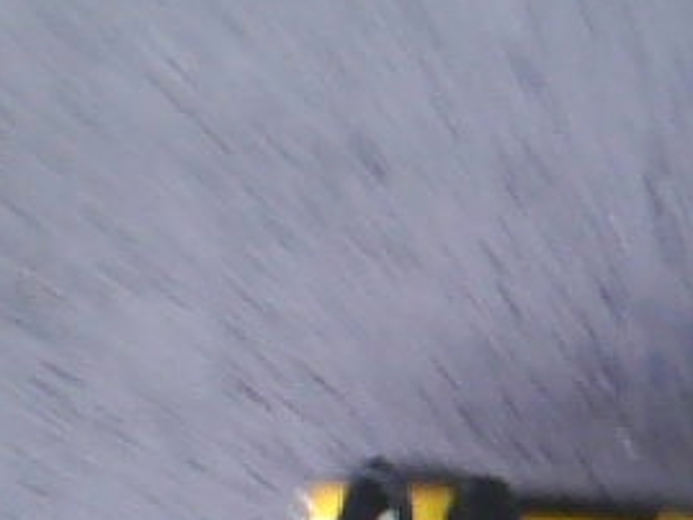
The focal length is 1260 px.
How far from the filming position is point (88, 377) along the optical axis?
28.5 centimetres

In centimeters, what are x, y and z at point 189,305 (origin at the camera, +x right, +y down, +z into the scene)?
(-3.5, 1.0, 28.4)

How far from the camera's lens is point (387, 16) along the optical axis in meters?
0.286

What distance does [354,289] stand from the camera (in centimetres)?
27.9

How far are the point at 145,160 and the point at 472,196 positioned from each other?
7.6cm

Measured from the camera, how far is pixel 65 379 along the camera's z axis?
286 mm

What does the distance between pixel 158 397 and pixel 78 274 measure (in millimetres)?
34

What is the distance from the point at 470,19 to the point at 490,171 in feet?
0.116

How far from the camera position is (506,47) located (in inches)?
11.06

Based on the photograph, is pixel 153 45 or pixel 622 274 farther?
pixel 153 45

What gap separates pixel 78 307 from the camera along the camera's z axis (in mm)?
288

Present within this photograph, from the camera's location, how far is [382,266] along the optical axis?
0.279 meters

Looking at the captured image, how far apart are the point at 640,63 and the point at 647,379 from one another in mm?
70

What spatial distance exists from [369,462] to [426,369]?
0.92 inches

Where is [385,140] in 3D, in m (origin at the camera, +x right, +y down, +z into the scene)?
(0.009, -0.027, 0.283)

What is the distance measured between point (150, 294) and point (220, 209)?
2.5cm

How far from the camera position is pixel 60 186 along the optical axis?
0.962ft

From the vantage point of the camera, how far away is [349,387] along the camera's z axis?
0.276 metres

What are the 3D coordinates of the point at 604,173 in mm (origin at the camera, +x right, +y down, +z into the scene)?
(57, -19, 273)
